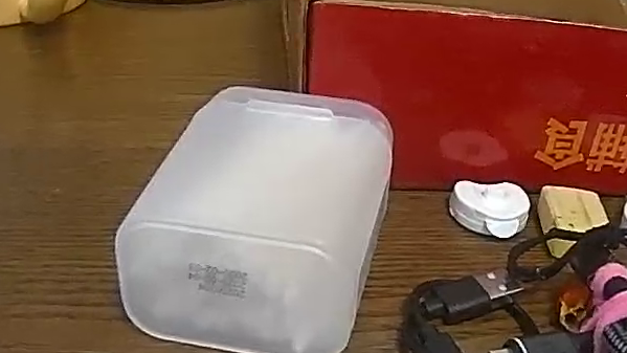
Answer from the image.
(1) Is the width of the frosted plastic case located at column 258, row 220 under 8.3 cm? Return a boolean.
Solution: true
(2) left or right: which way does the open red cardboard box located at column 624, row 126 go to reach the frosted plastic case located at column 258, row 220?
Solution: left
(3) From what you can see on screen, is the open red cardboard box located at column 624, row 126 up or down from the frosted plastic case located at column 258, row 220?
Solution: up
